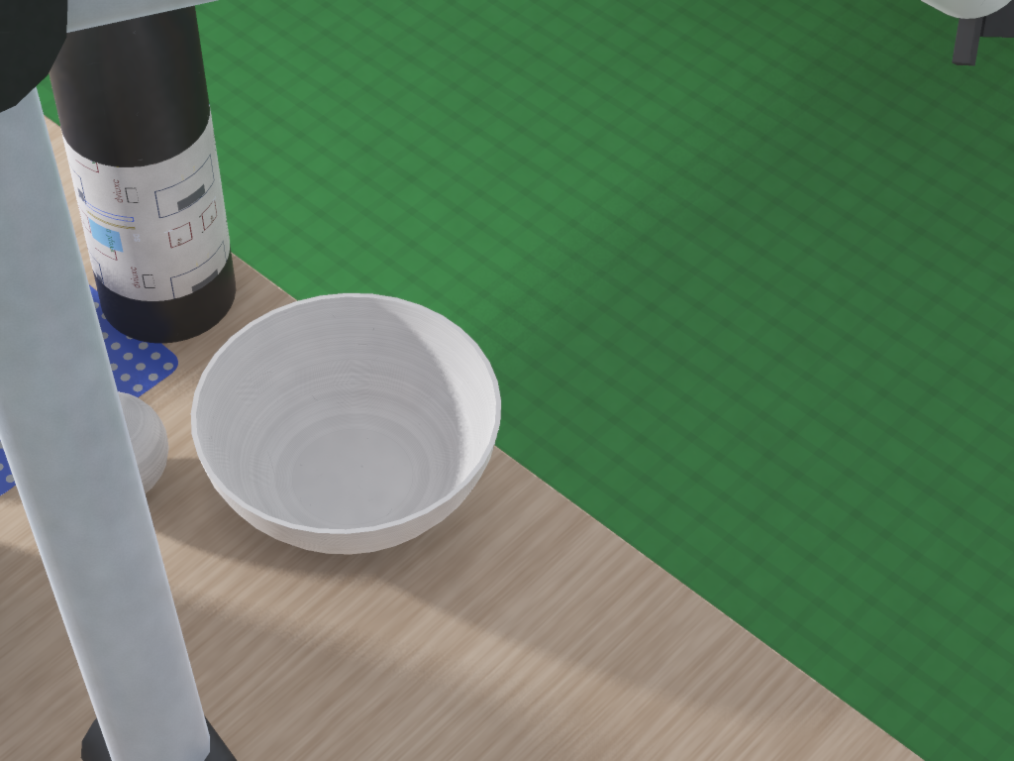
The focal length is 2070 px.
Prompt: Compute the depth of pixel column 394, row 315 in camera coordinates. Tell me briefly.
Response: Estimated at 1.25 m.

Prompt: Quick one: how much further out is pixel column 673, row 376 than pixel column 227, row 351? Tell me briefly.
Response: It's 1.16 m farther away.

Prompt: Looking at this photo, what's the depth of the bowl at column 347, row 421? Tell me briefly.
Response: Estimated at 1.27 m.

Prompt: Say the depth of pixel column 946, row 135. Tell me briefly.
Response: About 2.65 m from the camera.

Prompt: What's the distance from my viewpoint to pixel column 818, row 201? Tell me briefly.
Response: That's 2.57 m.

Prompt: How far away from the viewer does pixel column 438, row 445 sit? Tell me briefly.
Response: 1.25 m, roughly.

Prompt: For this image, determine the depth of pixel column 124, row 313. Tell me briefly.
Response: Somewhere near 1.30 m.

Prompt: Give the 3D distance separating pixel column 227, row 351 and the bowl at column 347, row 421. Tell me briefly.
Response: Around 0.09 m, point to point.

